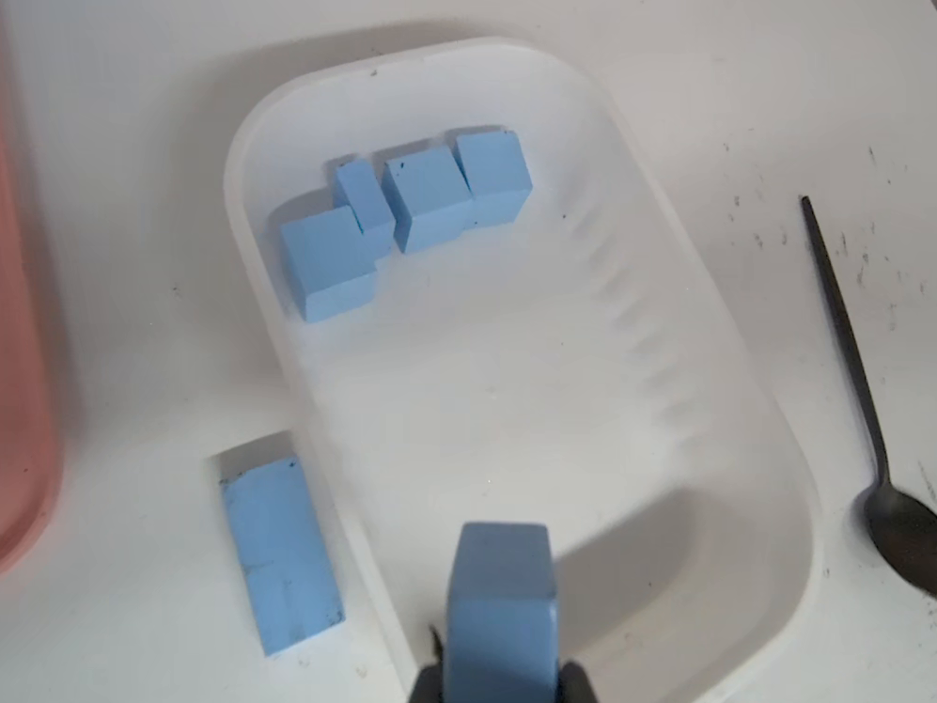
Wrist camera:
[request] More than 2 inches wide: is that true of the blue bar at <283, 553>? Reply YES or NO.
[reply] NO.
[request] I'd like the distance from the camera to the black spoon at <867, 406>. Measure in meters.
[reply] 0.331 meters.
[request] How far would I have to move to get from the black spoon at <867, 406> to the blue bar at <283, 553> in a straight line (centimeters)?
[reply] 29.2 centimeters.
